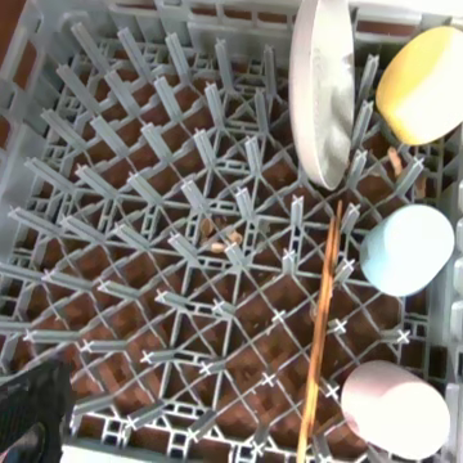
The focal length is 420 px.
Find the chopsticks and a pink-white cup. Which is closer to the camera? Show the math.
Chopsticks: at (320, 322), depth ≈ 42.1 cm
Pink-white cup: at (396, 408), depth ≈ 32.2 cm
Compare the depths: 32.2 < 42.1
Answer: pink-white cup
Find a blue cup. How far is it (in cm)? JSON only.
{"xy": [408, 248], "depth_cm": 34.1}
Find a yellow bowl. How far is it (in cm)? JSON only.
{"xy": [435, 84], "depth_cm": 38.2}
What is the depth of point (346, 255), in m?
0.449
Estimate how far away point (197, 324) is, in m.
0.437
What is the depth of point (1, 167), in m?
0.440
